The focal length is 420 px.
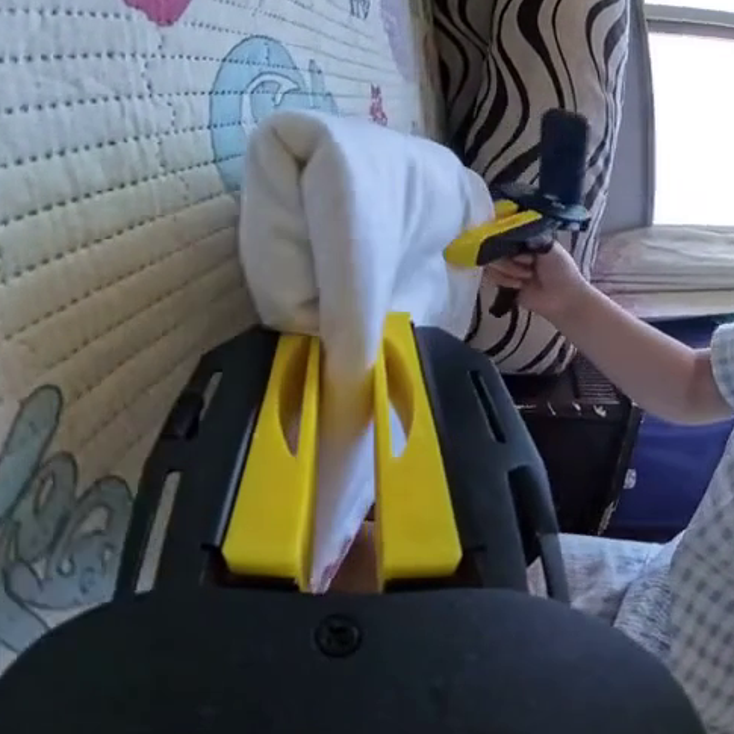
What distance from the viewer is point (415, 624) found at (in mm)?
53

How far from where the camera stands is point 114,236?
11.6cm

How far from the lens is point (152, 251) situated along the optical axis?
13.3 centimetres

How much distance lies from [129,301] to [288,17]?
18.2 cm

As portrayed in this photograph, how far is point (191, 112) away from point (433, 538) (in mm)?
160

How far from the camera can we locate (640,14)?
0.807 meters

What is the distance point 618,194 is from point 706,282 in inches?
14.56

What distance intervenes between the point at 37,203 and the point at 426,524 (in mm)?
122

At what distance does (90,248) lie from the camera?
0.108 metres

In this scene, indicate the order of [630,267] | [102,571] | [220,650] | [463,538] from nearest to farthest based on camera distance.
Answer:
1. [220,650]
2. [463,538]
3. [102,571]
4. [630,267]

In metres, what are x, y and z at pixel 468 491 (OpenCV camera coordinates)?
(0.018, 0.023, 0.076)

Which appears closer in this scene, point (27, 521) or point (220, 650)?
point (220, 650)

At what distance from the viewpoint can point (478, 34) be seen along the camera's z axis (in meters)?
0.695

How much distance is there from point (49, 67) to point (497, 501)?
0.153m

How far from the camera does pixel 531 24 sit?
1.783 feet

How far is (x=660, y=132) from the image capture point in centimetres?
109.5

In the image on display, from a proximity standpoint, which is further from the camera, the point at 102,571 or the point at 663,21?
the point at 663,21

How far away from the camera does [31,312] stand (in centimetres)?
9.4

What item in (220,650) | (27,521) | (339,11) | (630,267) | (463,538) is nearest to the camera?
(220,650)

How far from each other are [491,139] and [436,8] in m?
0.370

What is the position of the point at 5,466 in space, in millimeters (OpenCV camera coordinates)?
(-97, 31, 90)

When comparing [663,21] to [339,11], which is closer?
[339,11]

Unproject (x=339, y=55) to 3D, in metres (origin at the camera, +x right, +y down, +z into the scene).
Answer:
(-0.018, -0.220, 0.250)
